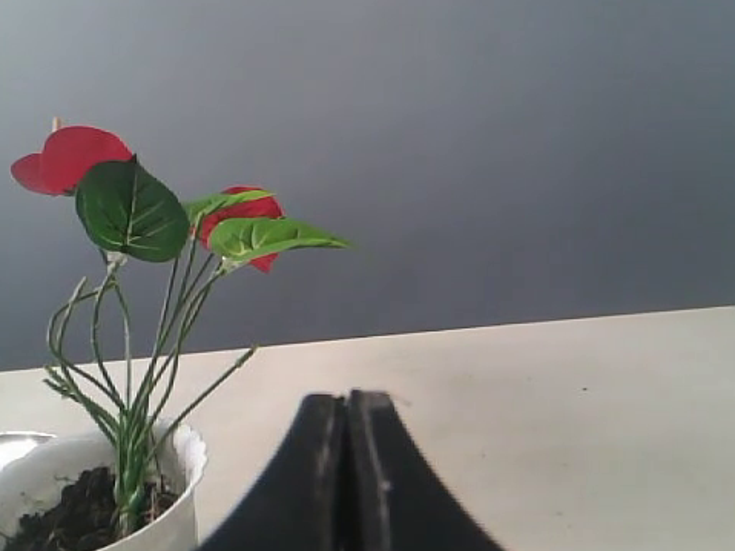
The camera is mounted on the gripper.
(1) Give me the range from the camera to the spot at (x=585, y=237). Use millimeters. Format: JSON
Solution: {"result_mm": 985}
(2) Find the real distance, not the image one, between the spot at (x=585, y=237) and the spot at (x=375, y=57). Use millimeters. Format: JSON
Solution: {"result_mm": 354}
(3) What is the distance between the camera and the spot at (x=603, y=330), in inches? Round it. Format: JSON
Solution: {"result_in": 27}
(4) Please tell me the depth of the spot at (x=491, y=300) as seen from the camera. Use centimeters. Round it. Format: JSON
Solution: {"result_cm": 102}
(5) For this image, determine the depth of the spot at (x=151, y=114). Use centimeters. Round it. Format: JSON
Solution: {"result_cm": 95}
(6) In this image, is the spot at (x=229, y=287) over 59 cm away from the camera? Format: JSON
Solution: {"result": true}
